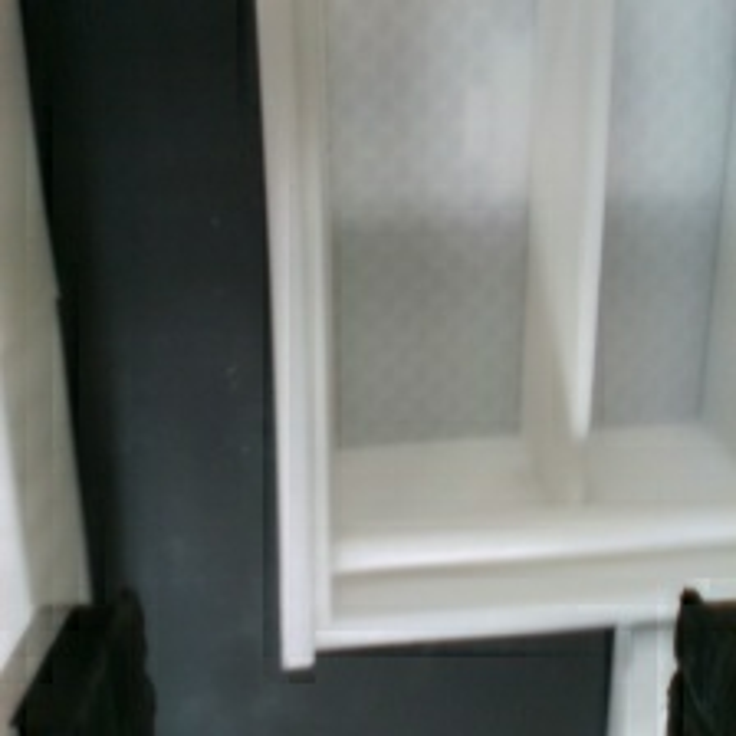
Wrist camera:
Find the distance between pixel (x=323, y=514) and the camera. Report lengths in cm.
Answer:
about 11.5 cm
Give a pixel on the inner partition, and its distance along the optical axis in cm. It may not be in the frame, in which case answer "NOT_FOUND".
Answer:
(x=560, y=231), 16.5 cm
ok so pixel (x=300, y=202) and pixel (x=70, y=54), which one is further away from the camera in this shot
Answer:
pixel (x=70, y=54)
